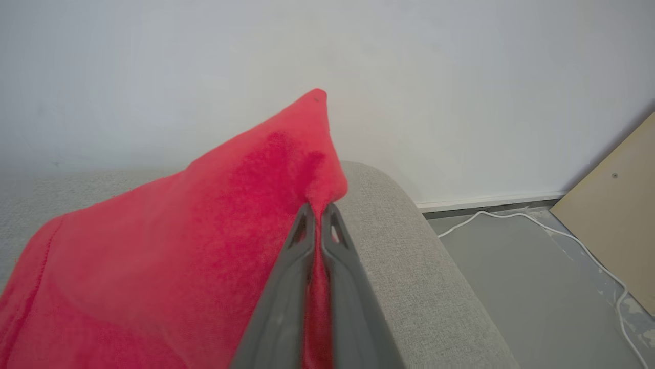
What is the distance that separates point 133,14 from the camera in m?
0.274
